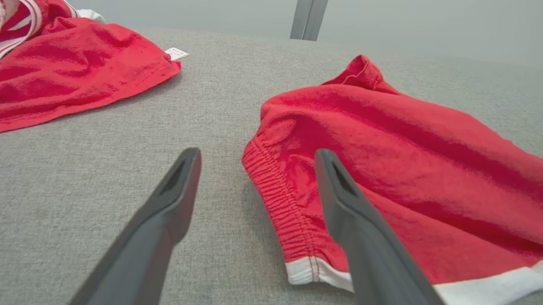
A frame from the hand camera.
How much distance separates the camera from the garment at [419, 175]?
About 184 mm from the camera.
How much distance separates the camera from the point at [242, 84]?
About 299 mm from the camera.
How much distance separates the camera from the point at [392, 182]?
About 181 mm from the camera.
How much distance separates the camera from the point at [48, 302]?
About 138 mm from the camera.
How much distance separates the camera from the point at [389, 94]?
About 192 mm from the camera.
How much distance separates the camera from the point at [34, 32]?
About 247 mm from the camera.
